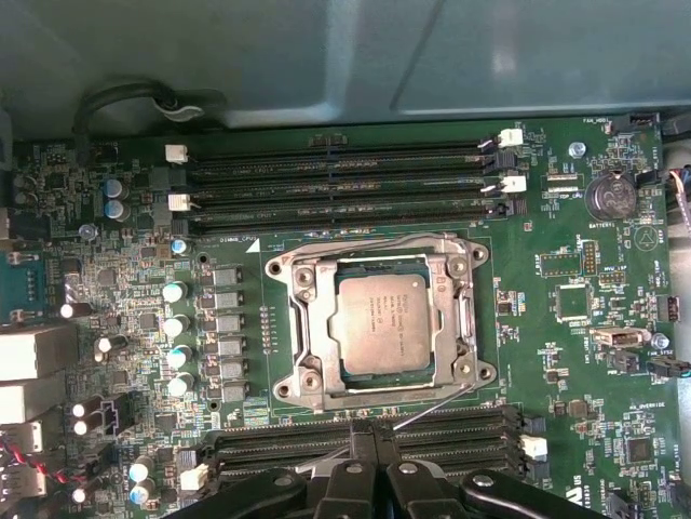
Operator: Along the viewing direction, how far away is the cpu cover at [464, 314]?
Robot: 19.3 cm
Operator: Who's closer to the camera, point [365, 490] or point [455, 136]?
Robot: Point [365, 490]
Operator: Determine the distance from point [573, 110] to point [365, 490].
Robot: 19.0 cm
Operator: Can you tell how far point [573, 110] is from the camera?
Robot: 19.9 cm
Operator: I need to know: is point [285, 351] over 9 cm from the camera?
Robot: Yes
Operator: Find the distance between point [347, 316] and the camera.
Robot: 18.8 cm
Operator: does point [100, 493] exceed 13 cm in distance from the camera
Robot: Yes
